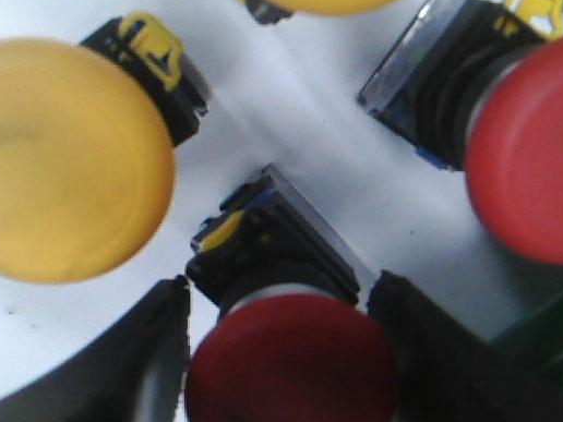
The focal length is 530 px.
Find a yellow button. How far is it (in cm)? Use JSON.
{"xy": [52, 166], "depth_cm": 7.9}
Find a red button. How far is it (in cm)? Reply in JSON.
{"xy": [547, 159], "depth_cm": 8.2}
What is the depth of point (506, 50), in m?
0.106
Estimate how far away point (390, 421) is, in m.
0.099
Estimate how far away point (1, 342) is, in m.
0.169
